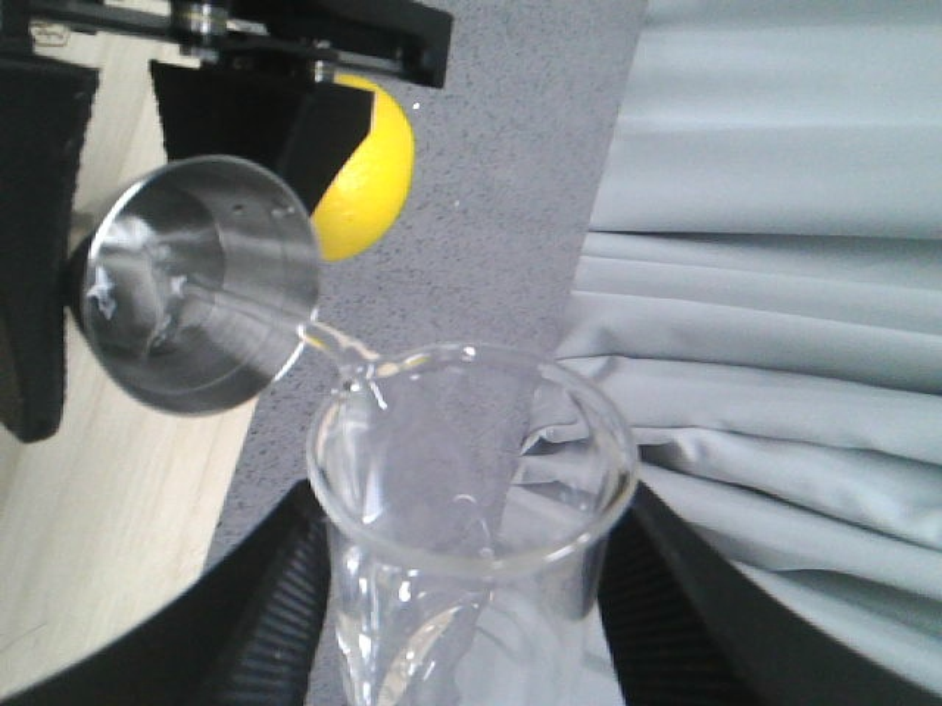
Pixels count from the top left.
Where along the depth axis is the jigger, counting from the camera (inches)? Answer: 5.1 in
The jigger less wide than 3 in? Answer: yes
